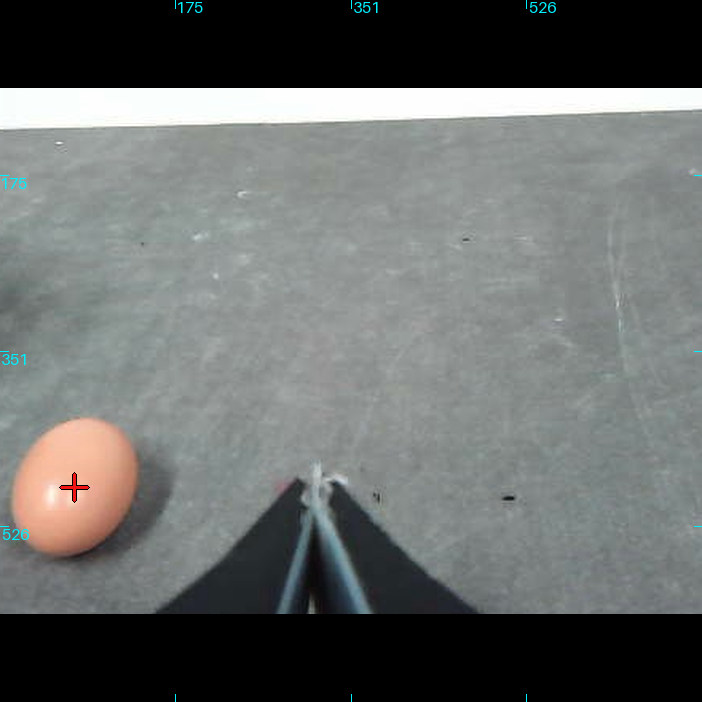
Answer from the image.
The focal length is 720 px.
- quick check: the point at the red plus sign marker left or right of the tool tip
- Left, I think.
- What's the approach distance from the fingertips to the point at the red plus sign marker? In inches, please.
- Approximately 4.3 inches.
